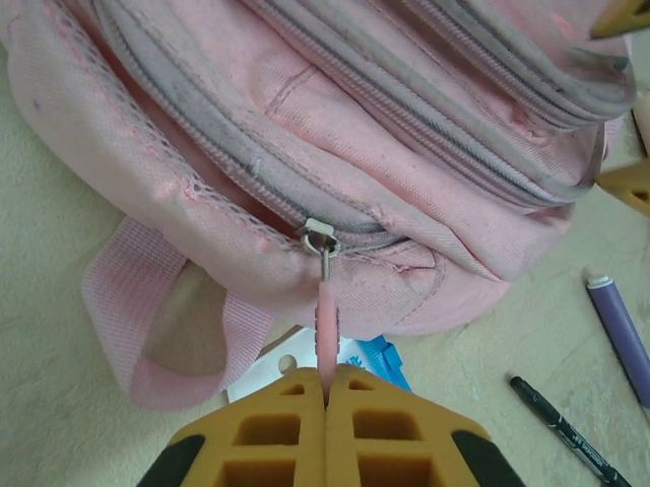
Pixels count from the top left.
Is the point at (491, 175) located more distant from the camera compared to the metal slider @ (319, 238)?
Yes.
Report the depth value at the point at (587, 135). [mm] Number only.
152
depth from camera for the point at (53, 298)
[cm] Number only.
12.1
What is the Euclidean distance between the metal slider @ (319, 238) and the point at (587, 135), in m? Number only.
0.122
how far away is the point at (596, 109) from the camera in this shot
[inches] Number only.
5.3
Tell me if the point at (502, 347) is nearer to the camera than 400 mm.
Yes.
